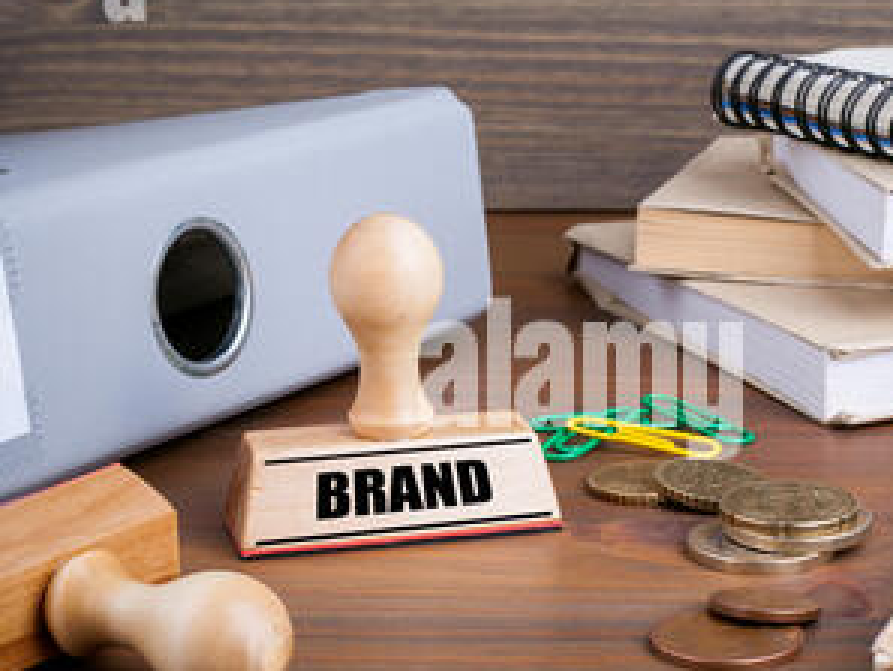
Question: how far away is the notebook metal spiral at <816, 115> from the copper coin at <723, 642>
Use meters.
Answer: Estimated: 0.165 meters.

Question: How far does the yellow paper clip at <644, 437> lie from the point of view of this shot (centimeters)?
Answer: About 47.2 centimeters from the camera.

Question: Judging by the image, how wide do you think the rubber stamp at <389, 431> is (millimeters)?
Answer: About 53 millimeters across.

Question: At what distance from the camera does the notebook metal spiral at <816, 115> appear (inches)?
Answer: Roughly 20.3 inches.

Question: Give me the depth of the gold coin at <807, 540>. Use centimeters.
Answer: Looks like 41.3 centimeters.

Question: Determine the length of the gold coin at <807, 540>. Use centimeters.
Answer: 2.3 centimeters, roughly.

